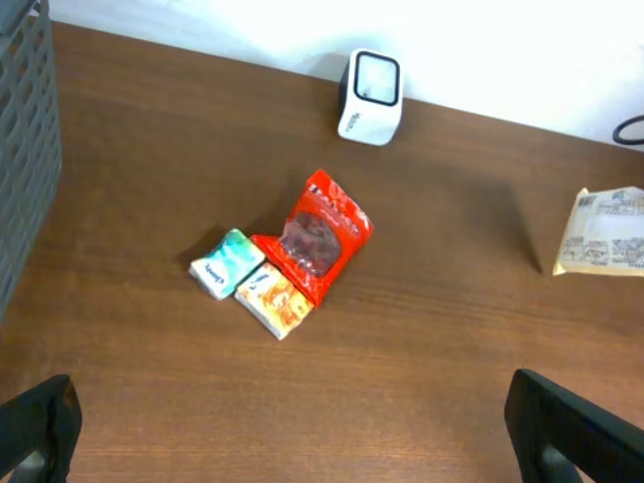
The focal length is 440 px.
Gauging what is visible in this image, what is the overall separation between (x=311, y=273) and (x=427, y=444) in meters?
0.227

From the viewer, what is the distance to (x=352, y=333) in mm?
522

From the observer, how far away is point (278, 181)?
60.4 centimetres

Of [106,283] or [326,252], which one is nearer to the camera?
[106,283]

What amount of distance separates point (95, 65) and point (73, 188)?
223 millimetres

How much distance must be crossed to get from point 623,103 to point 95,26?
93.3cm

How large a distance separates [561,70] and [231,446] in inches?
30.85

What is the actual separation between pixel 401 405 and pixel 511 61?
59.4 centimetres

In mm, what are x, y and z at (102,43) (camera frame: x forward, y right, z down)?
(635, -331, -299)

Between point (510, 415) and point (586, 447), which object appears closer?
point (586, 447)

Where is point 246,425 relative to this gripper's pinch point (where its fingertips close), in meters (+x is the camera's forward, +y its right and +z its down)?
(0.338, -0.070, 0.152)

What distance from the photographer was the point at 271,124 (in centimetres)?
65.6

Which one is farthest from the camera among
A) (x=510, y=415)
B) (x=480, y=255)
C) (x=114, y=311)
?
(x=480, y=255)

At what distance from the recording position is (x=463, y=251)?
2.116 ft

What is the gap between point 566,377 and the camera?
1.926ft

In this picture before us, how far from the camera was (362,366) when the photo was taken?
1.655 ft

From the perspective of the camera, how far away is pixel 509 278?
64.6 cm

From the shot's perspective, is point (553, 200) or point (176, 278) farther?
point (553, 200)

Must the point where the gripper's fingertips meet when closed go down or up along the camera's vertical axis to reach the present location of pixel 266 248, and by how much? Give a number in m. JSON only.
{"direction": "up", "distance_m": 0.025}

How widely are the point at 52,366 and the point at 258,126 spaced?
41.4cm

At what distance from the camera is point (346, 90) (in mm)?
665

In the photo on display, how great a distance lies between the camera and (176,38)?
677 mm

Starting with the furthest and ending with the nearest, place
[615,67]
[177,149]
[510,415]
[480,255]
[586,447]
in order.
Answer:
[615,67] > [480,255] > [177,149] > [510,415] > [586,447]

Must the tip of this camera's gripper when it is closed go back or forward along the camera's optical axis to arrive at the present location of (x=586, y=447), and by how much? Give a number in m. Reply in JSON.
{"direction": "back", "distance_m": 0.022}

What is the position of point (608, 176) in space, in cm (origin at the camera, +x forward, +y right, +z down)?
(86.3, 54.9, -12.5)

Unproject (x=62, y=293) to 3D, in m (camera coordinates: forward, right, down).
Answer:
(0.438, -0.272, 0.054)

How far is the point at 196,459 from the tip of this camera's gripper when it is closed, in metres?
0.371
